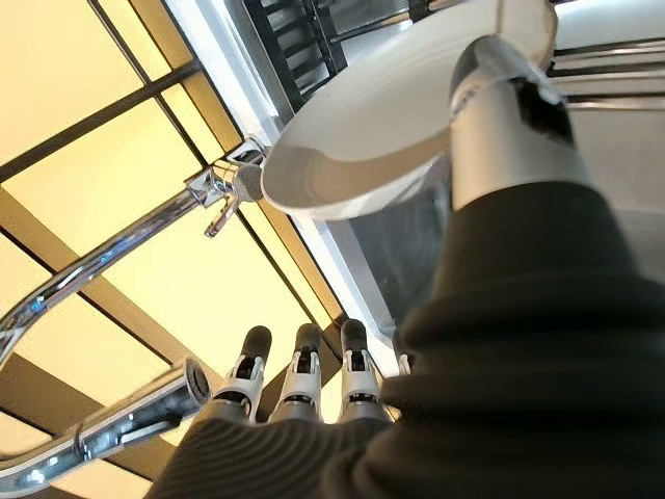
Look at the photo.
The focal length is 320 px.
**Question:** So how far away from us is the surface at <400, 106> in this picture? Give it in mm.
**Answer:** 257 millimeters.

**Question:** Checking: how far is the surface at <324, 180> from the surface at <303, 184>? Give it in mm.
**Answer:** 17 millimeters.

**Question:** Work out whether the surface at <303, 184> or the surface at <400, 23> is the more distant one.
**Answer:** The surface at <400, 23>.

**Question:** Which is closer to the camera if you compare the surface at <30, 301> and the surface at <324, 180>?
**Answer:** The surface at <324, 180>.

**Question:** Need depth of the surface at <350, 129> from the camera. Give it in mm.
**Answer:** 271 millimeters.

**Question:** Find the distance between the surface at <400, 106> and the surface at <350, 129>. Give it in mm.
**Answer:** 44 millimeters.

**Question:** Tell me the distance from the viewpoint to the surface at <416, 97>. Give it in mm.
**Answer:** 251 millimeters.

